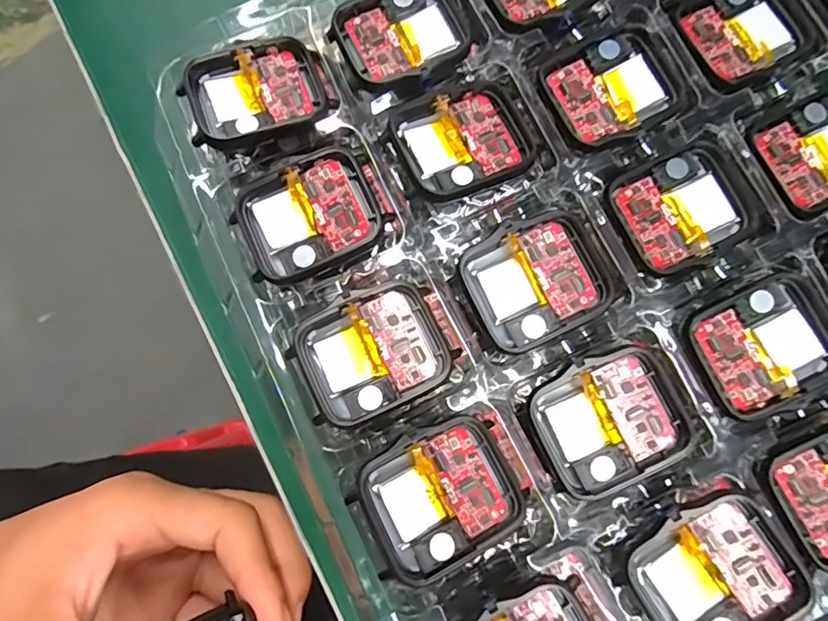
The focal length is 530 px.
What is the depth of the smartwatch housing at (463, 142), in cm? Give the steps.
Opposite edges: (398, 161), (530, 119)
Real size: about 4.5 cm
Apparent size = sqrt((530 - 398)^2 + (161 - 119)^2) = 139 px
Depth = focal length * real size / apparent size = 530 * 4.5 / 139 = 17.2 cm
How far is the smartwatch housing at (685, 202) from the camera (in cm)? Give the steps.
Opposite edges: (623, 239), (743, 175)
Real size: about 4.5 cm
Apparent size = sqrt((743 - 623)^2 + (239 - 175)^2) = 136 px
Depth = focal length * real size / apparent size = 530 * 4.5 / 136 = 17.5 cm
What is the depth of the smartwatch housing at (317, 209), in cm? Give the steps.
Opposite edges: (246, 244), (373, 190)
Real size: about 4.5 cm
Apparent size = sqrt((373 - 246)^2 + (244 - 190)^2) = 138 px
Depth = focal length * real size / apparent size = 530 * 4.5 / 138 = 17.3 cm
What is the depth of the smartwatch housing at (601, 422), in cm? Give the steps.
Opposite edges: (544, 448), (681, 390)
Real size: about 4.5 cm
Apparent size = sqrt((681 - 544)^2 + (448 - 390)^2) = 149 px
Depth = focal length * real size / apparent size = 530 * 4.5 / 149 = 16.0 cm
